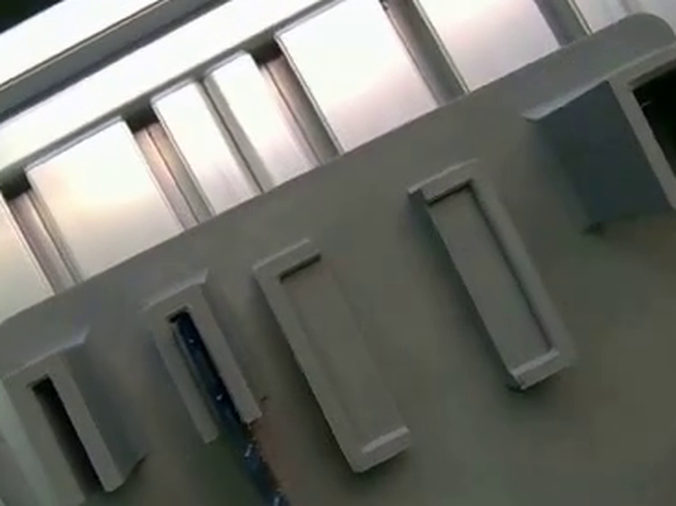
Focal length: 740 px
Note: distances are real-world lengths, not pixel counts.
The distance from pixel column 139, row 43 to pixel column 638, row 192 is 14 cm.
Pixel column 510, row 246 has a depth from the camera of 19 cm.
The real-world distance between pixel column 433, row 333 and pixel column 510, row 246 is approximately 3 cm.
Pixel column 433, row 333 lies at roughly 20 cm from the camera.
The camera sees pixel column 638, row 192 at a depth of 18 cm.
